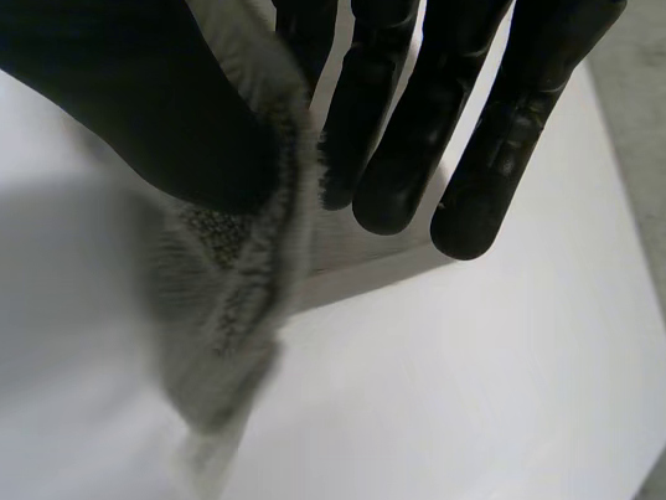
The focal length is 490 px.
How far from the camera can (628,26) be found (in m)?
0.61

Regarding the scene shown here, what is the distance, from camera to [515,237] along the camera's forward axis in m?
0.44

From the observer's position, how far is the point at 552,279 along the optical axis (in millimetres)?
475

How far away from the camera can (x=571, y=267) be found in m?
0.50

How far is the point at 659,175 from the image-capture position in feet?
2.06

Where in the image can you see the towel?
(225, 324)

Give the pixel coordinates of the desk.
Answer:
[479,386]

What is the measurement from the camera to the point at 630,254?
1.939 ft

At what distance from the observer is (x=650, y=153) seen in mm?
628

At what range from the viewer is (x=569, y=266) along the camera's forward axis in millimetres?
497
